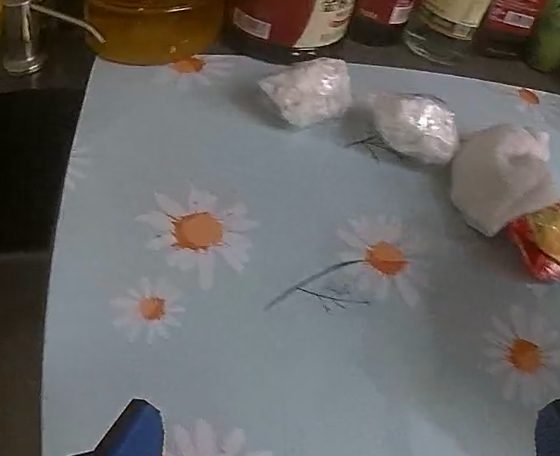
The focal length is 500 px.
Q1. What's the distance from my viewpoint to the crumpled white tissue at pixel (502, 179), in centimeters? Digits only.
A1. 27.5

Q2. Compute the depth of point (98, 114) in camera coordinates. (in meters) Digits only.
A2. 0.316

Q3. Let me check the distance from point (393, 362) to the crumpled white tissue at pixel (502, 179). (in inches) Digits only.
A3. 5.0

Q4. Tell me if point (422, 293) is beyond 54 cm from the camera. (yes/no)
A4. no

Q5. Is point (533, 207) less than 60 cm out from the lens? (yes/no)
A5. yes

